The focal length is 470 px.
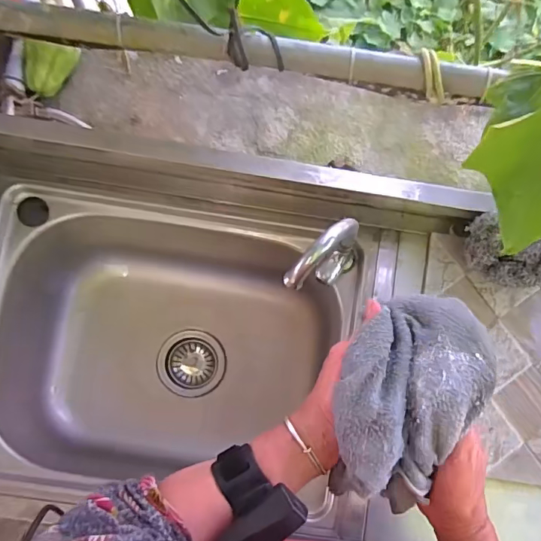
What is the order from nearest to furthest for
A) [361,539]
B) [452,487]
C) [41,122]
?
[452,487] < [361,539] < [41,122]

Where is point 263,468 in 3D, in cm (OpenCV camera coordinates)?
(-0.5, 16.1, 35.5)

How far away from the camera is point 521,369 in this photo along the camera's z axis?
557 mm

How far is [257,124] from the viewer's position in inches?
28.64

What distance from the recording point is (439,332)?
34.9 cm

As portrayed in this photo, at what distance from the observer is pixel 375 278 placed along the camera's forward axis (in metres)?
0.62

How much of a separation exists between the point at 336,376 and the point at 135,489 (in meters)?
0.18

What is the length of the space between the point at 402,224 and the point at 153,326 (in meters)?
0.40

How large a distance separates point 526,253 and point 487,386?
27.6 cm

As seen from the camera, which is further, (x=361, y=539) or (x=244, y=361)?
(x=244, y=361)

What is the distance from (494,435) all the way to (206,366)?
45.0 centimetres

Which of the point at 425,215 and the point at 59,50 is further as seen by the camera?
the point at 59,50

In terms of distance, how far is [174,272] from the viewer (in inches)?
29.79

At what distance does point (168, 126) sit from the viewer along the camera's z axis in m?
0.73

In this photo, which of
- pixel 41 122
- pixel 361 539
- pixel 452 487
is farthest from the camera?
pixel 41 122

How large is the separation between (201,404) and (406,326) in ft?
1.48

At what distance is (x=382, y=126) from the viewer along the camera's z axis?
28.81 inches

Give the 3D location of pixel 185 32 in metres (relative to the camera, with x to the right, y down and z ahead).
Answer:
(-0.081, -0.227, 0.540)

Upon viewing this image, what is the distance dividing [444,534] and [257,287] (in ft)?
1.61

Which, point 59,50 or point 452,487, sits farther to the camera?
point 59,50

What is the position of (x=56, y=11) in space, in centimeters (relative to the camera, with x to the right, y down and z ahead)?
(-20.6, -24.2, 54.5)

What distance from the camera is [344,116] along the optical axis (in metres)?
0.73

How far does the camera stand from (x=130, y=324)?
0.73 metres
